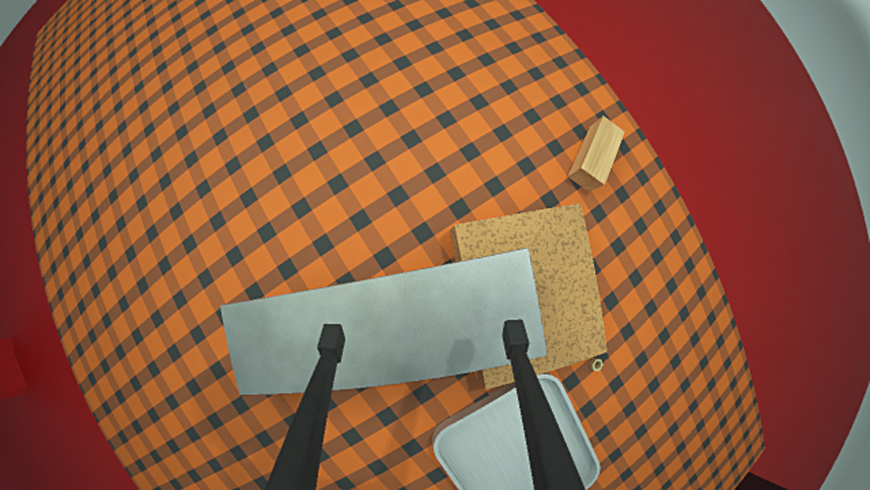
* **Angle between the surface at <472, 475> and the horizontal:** 0 deg
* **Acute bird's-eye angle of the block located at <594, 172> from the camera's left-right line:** 60 deg
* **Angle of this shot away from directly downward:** 8 deg
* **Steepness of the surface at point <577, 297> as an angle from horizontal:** 0 deg
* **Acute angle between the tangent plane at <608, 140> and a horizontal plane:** 0 deg
